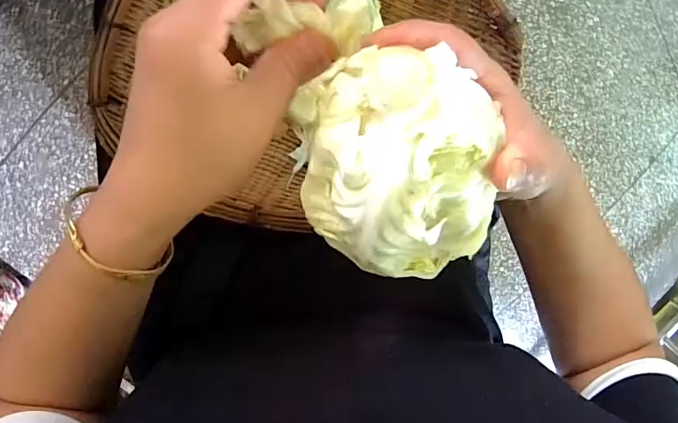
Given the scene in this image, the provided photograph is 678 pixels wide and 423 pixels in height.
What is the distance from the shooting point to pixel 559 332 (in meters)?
0.331

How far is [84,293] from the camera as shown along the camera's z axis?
0.223 m

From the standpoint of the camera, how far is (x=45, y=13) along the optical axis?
689 mm

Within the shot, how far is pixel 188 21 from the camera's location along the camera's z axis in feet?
0.547

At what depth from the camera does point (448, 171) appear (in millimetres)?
198

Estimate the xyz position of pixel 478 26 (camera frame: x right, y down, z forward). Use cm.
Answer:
(11.4, -14.4, 35.5)

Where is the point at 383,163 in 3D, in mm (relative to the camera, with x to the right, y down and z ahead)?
(18, -19, 192)

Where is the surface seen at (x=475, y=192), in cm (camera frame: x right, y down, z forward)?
(6.0, -0.8, 20.5)

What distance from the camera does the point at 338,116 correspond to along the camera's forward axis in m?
0.202

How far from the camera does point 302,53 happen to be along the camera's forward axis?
20.4 cm

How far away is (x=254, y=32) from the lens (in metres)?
0.209

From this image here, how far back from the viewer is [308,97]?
20.7cm

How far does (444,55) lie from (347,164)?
6.5 cm
